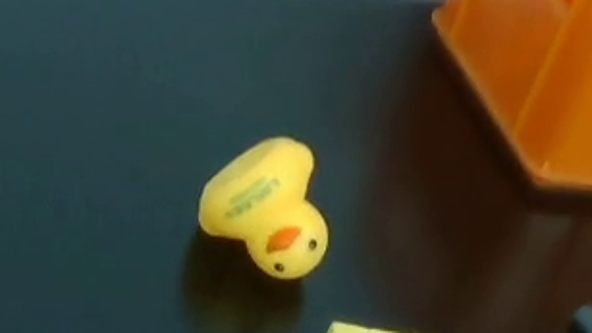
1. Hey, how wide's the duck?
Just about 4.6 cm.
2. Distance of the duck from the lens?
Roughly 42.4 cm from the viewpoint.
